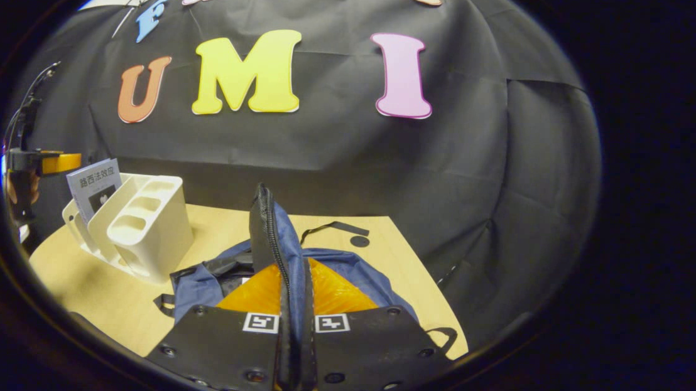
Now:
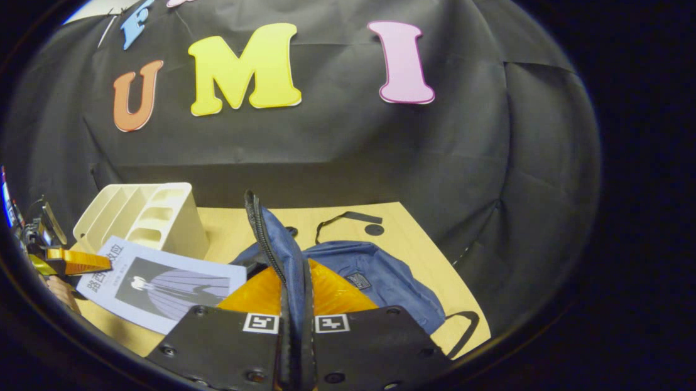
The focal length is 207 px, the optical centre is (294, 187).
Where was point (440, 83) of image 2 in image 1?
[438, 99]
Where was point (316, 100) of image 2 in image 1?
[314, 108]
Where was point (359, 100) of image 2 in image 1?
[356, 110]
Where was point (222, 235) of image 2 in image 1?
[206, 233]
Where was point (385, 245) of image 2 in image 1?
[368, 257]
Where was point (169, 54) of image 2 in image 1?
[178, 52]
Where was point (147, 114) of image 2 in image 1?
[150, 108]
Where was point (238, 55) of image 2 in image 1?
[242, 58]
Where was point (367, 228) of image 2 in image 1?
[353, 239]
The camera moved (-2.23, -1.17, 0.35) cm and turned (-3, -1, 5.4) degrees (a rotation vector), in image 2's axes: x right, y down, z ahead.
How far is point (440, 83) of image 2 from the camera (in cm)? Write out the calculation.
Match in image 1: (438, 99)
Lens distortion: too large to triangulate
Depth by eye ≈ 41.3 cm
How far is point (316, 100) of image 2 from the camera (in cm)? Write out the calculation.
Match in image 1: (314, 108)
Lens distortion: too large to triangulate
Depth by eye ≈ 51.0 cm
